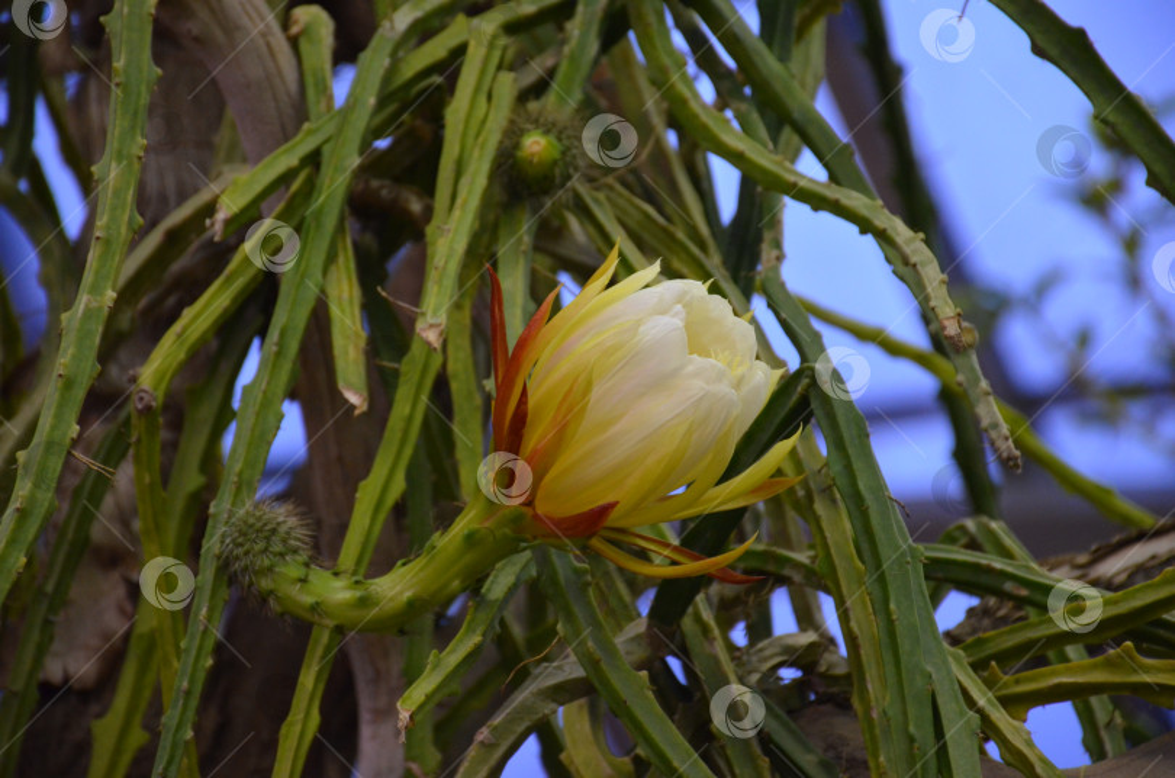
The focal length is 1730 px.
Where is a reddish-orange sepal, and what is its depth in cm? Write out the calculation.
Location: (575, 523)
Edges: (540, 529), (611, 514)
Span in pixels = √((611 − 540)² + (529 − 514)²) = 73 px
Physical span ≈ 3.0 cm
Distance = focal length × physical span ÷ span in pixels = 1730 × 3.0 ÷ 73 = 71.1 cm
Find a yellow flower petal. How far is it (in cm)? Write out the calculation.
Location: (715, 494)
Edges: (615, 526), (798, 439)
Span in pixels = √((798 − 615)² + (526 − 439)²) = 203 px
Physical span ≈ 8.8 cm
Distance = focal length × physical span ÷ span in pixels = 1730 × 8.8 ÷ 203 = 75.0 cm
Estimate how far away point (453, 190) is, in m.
0.942
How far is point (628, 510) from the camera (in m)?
0.722
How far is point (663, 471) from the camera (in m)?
0.710
